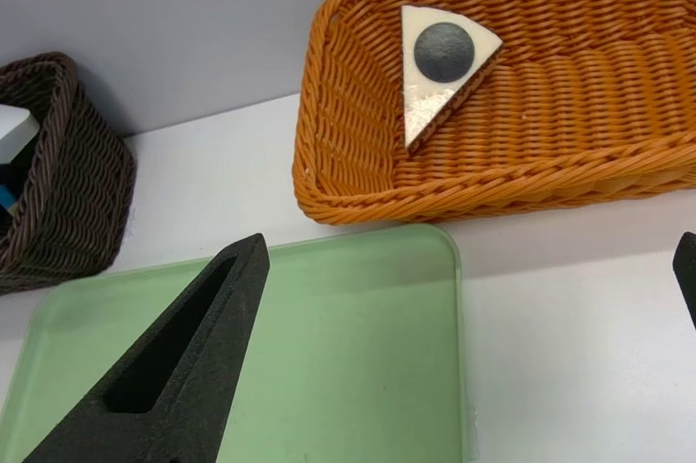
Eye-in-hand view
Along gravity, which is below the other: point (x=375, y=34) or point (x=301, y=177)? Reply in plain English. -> It's point (x=375, y=34).
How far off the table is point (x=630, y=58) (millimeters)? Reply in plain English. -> It's 15 millimetres up.
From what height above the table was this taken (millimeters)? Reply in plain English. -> The camera is at 323 millimetres.
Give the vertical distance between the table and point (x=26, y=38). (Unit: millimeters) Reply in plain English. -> Its height is 127 millimetres.
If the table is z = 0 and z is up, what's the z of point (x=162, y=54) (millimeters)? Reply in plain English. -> Its height is 78 millimetres.
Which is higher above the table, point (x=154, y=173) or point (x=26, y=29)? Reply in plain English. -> Point (x=26, y=29) is higher.
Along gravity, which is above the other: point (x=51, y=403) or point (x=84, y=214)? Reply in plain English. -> Point (x=84, y=214) is higher.
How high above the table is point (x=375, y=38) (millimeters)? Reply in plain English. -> It's 59 millimetres up.
